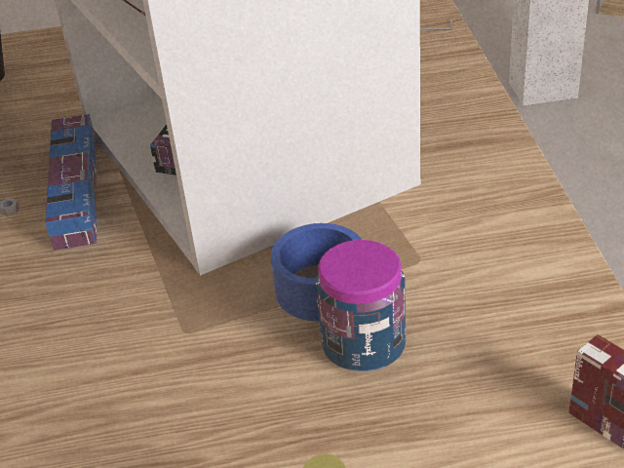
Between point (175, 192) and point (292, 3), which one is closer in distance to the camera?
point (292, 3)

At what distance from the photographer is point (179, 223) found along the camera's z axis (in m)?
1.069

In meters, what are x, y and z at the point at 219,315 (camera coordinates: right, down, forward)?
(-0.091, 0.080, 0.972)

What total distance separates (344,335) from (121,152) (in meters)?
0.449

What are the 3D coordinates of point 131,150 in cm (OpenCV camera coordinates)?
(-21.7, -10.0, 118.8)

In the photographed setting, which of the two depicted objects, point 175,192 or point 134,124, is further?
point 134,124

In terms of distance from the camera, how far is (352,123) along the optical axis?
40.02 inches

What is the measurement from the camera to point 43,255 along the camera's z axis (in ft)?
3.496

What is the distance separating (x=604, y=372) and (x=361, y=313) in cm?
20.5

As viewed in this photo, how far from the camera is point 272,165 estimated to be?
99.2 centimetres

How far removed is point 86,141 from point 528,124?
1.525 m

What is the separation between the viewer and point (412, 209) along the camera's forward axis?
42.64 inches

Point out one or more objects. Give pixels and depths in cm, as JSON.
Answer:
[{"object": "nut", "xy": [9, 207], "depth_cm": 112.3}, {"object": "jar", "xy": [362, 305], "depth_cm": 84.7}]

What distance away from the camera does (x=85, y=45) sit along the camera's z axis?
46.88 inches

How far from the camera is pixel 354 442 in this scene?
0.838 metres

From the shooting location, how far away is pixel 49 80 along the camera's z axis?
136.8 cm

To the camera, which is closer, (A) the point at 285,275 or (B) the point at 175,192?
(A) the point at 285,275

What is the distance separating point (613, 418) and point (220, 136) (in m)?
0.434
